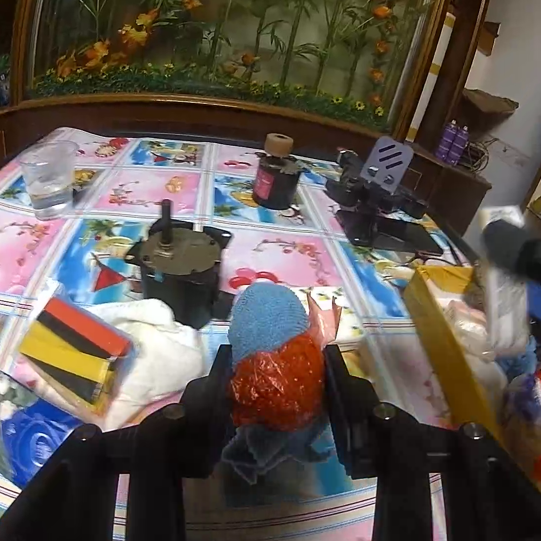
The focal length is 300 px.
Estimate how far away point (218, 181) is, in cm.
42.4
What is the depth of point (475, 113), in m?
1.229
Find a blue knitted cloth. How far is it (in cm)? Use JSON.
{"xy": [268, 314], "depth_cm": 11.6}
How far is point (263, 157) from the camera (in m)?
0.376
